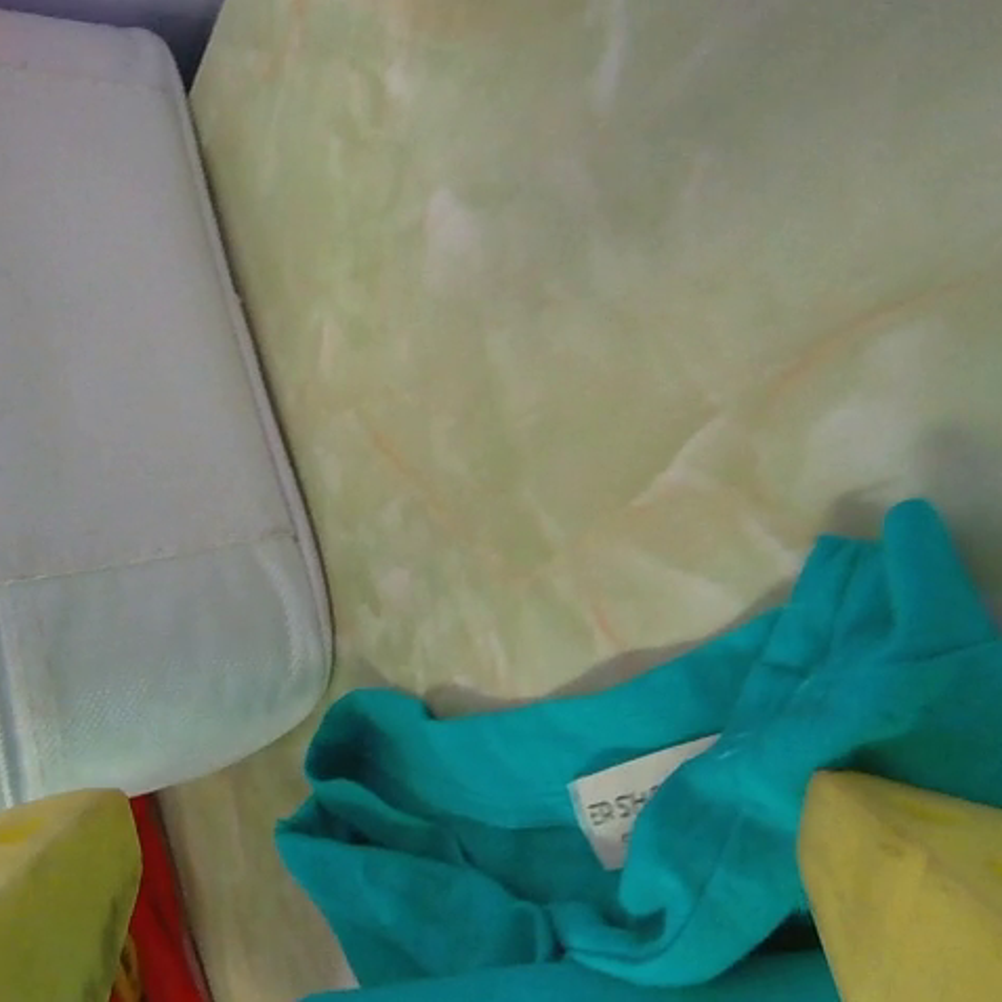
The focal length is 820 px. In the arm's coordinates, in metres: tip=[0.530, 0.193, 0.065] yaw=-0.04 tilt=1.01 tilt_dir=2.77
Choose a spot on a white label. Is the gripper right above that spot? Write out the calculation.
White label: pixel (637, 792)
Where the gripper would land: (713, 726)
Offset right in the image ~ -0.016 m
Offset up in the image ~ -0.018 m
Image right, in the arm's axes = (cos(yaw), sin(yaw)) = (cos(-0.04), sin(-0.04)) = (0.999, -0.040)
Image up, in the arm's axes = (-sin(yaw), cos(yaw)) = (0.040, 0.999)
Move = offset right * image right + offset up * image up = -0.016 * (0.999, -0.040) + (-0.018) * (0.040, 0.999) = (-0.017, -0.017) m
Target = tip + move = (0.530, 0.193) + (-0.017, -0.017) = (0.513, 0.176) m
Distance to move = sqrt((-0.017)**2 + (-0.017)**2) = 0.024 m
Lined up (within 0.02 m)? 0.024 >= 0.02, so no
